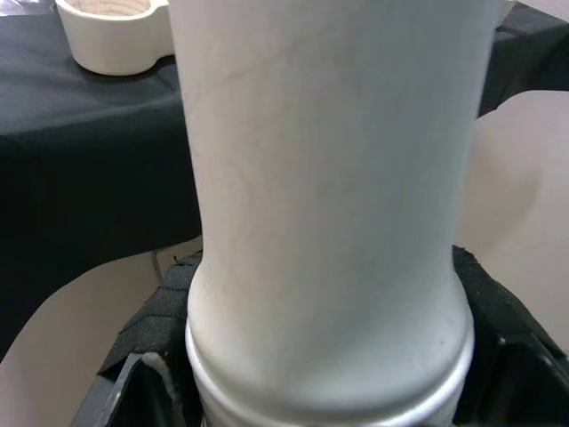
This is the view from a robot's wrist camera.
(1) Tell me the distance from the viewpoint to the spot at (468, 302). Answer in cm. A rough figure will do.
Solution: 7 cm
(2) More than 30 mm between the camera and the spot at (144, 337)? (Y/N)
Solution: Y
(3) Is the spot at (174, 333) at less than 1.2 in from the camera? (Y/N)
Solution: N
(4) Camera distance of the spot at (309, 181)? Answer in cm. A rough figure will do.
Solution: 5 cm
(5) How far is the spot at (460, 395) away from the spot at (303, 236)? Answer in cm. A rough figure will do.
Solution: 4 cm
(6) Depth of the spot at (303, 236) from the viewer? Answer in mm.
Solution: 55 mm
